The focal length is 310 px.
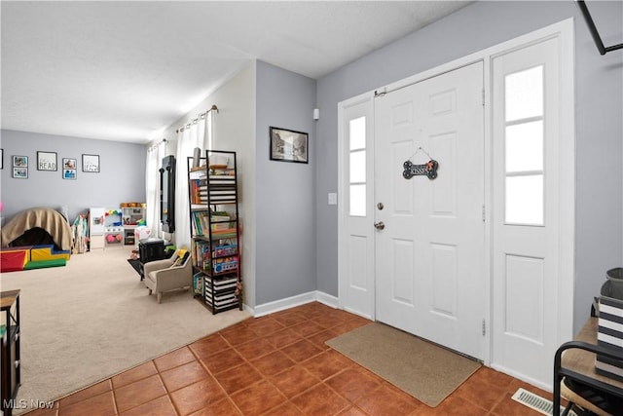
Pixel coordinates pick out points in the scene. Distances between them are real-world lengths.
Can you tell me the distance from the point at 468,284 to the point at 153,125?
614cm

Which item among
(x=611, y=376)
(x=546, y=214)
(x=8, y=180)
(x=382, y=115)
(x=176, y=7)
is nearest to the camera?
(x=611, y=376)

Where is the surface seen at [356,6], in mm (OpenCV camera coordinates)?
(344, -1530, 2316)

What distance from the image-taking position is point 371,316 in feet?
9.84

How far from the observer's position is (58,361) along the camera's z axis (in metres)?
2.28

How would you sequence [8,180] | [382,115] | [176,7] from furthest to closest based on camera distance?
1. [8,180]
2. [382,115]
3. [176,7]

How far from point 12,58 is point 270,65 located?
8.70 ft

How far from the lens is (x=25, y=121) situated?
568cm

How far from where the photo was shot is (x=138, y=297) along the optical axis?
3775mm

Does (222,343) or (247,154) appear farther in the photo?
(247,154)

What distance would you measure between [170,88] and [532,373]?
186 inches

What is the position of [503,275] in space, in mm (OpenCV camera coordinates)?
(1313, 459, 2084)

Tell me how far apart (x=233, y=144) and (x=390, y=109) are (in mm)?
1869

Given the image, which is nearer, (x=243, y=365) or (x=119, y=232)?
(x=243, y=365)

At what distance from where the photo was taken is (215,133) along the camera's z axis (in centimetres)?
406

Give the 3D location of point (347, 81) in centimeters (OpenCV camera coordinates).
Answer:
(38, -135, 326)

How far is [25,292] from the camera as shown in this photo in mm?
3988

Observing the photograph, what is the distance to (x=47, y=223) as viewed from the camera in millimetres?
6223

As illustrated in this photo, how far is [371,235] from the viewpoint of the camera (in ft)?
9.83

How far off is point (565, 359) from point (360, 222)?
6.99ft

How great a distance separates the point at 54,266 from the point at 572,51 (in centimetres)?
753

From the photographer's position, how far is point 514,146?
2035mm
